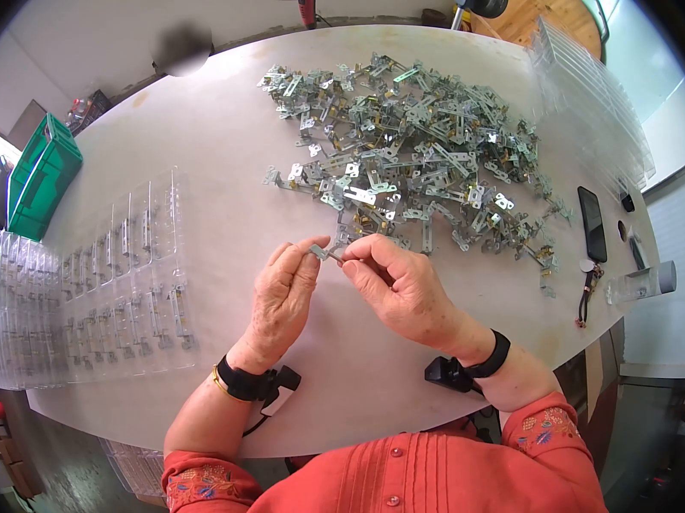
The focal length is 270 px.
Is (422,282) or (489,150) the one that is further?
(489,150)

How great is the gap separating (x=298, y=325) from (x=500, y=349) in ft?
0.749

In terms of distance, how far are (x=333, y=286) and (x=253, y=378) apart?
164 millimetres

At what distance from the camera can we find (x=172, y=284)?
0.354 metres

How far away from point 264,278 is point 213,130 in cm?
36.3

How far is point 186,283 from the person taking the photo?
0.359 m

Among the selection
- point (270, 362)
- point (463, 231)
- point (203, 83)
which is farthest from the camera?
point (203, 83)

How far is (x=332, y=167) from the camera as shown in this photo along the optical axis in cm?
37.4

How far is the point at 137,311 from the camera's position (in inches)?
12.78

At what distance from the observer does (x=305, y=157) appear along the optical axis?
406mm

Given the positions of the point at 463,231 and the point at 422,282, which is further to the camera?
the point at 463,231

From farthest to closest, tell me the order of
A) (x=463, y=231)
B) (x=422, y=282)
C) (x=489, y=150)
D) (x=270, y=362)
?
(x=489, y=150), (x=463, y=231), (x=270, y=362), (x=422, y=282)

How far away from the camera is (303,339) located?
336 mm

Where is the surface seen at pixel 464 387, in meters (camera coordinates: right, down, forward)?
(0.161, 0.168, 0.287)

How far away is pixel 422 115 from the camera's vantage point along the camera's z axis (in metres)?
0.351

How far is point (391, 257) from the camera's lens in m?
0.239

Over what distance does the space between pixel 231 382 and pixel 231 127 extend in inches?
17.26

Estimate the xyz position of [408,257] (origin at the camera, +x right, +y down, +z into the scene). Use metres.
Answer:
(0.060, 0.001, 0.236)

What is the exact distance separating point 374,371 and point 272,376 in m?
0.135

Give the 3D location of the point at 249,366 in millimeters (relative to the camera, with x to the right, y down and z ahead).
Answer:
(-102, 122, 262)

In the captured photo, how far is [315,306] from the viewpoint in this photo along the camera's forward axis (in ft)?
1.151

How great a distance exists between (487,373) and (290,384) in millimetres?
237
